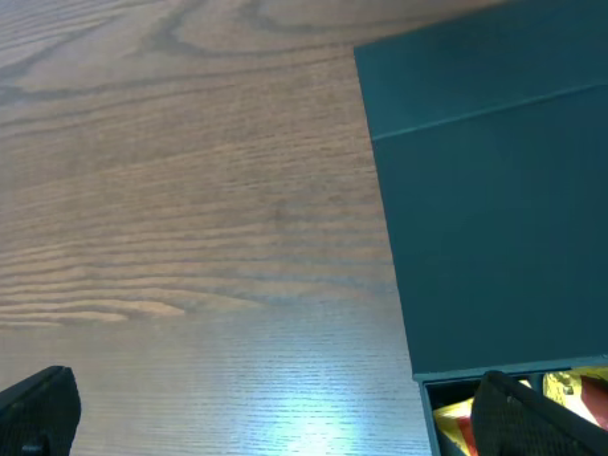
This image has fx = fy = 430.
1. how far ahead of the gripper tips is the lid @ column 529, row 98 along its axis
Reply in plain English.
Around 0.243 m to go.
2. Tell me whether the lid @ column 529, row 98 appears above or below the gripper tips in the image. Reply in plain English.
In the image, the lid @ column 529, row 98 is above the gripper tips.
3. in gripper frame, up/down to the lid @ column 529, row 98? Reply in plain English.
Roughly 0.029 m up.
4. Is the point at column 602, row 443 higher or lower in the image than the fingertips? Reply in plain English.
The point at column 602, row 443 is lower in the image.
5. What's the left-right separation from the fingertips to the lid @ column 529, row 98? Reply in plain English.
Roughly 0.181 m to the right for the lid @ column 529, row 98.
